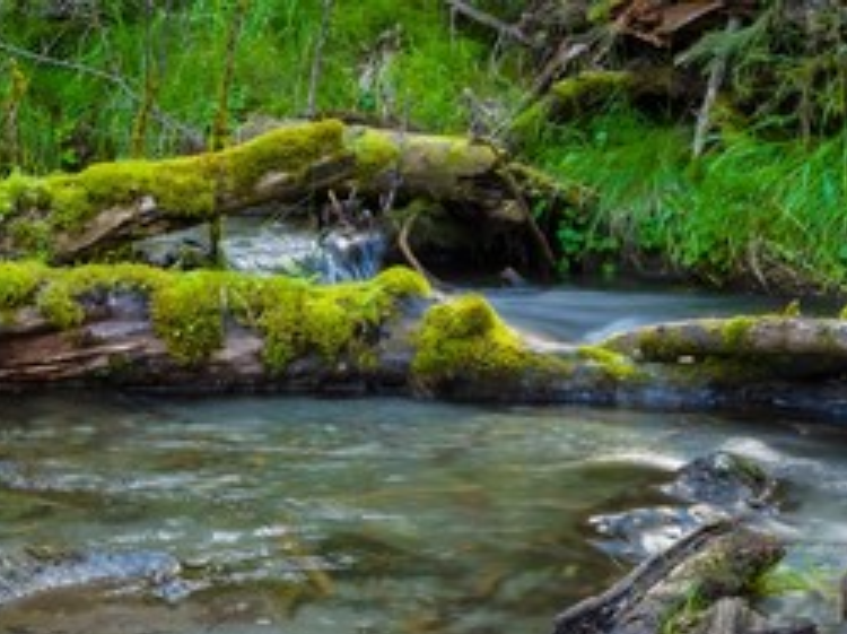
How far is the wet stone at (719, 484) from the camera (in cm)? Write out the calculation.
Opposite edges: (676, 470), (783, 495)
Physical size ≈ 37.5 cm
Size in pixels = sqrt((783 - 676)^2 + (495 - 470)^2) = 110 px
Focal length ≈ 1460 px
Distance from the camera = focal length * physical size / size in pixels = 1460 * 37.5 / 110 = 497.7 cm
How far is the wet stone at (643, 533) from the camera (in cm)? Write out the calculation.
Opposite edges: (593, 539), (715, 517)
Physical size ≈ 38.9 cm
Size in pixels = sqrt((715 - 593)^2 + (539 - 517)^2) = 124 px
Distance from the camera = focal length * physical size / size in pixels = 1460 * 38.9 / 124 = 458.0 cm
